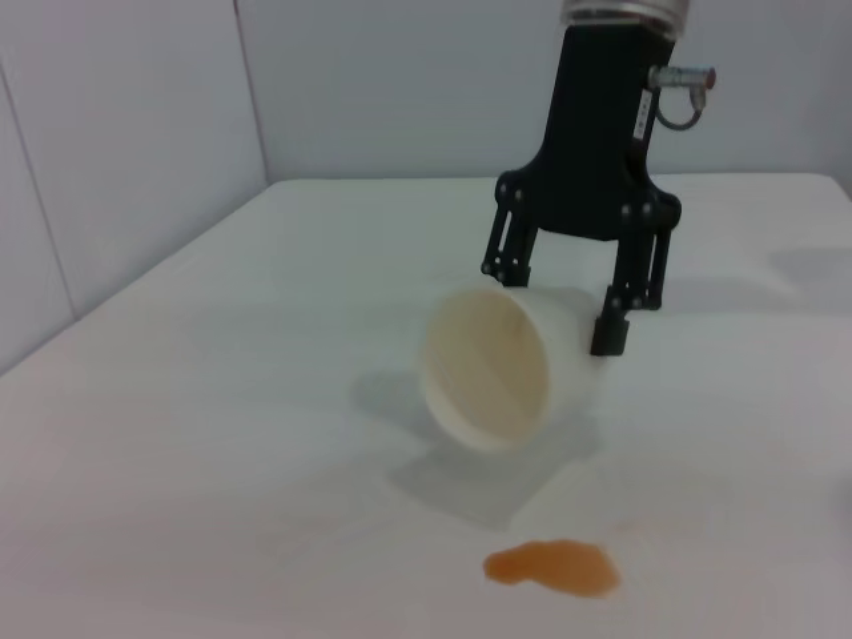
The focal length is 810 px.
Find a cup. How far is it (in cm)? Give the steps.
Location: (507, 366)
Edges: (504, 290), (518, 446)
Size in the image = sqrt((518 - 504)**2 + (446 - 290)**2) = 157 px
Physical size ~ 7.7 cm
Distance from the camera = focal length * physical size / size in the image = 810 * 7.7 / 157 = 39.7 cm
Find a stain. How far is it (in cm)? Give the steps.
Location: (566, 566)
Edges: (495, 554), (619, 576)
Size in the image = sqrt((619 - 495)**2 + (576 - 554)**2) = 126 px
Physical size ~ 5.2 cm
Distance from the camera = focal length * physical size / size in the image = 810 * 5.2 / 126 = 33.4 cm
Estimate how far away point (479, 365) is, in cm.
39.8
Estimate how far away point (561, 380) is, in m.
0.377
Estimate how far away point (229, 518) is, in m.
0.388
